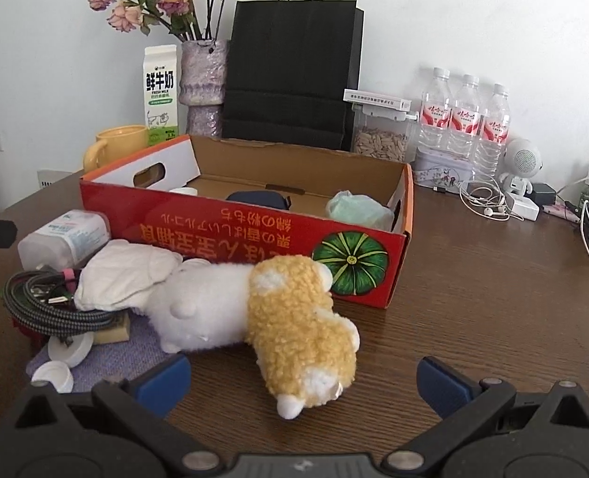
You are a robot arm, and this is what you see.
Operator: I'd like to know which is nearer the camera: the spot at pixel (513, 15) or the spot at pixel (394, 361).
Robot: the spot at pixel (394, 361)
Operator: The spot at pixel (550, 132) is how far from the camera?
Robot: roughly 22.5 in
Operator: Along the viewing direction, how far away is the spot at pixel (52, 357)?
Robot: roughly 7.3 in
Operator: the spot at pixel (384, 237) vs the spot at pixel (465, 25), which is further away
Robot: the spot at pixel (465, 25)
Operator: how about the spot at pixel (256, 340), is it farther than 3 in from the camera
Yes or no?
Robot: yes
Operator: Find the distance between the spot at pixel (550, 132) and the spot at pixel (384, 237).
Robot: roughly 24.6 in
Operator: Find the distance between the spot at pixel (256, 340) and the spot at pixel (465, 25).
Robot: roughly 28.1 in
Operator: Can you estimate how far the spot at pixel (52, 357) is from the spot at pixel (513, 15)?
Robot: roughly 34.4 in
